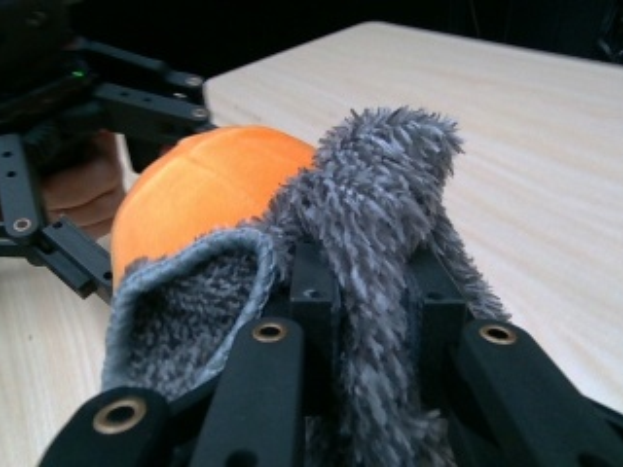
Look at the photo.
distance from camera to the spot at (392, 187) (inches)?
3.4
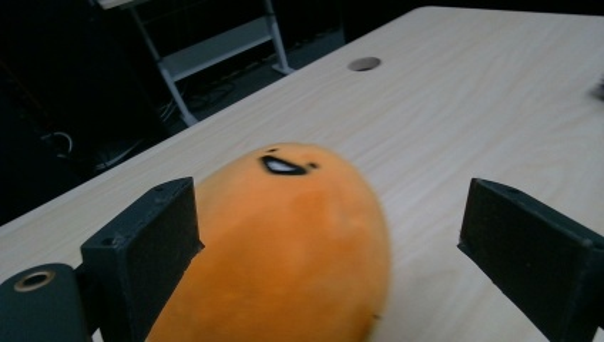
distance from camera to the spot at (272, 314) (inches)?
5.1
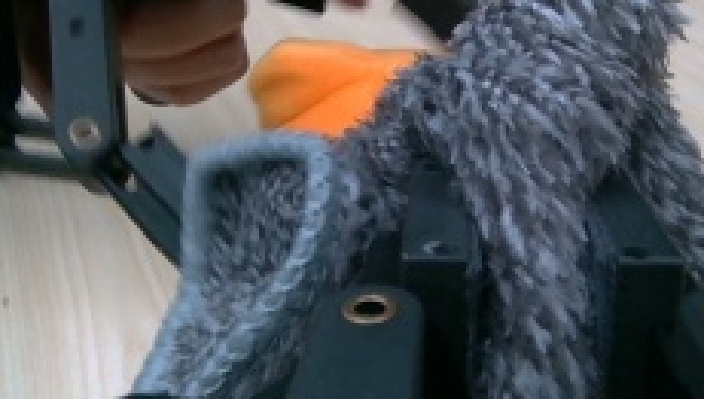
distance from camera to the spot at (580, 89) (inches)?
3.2
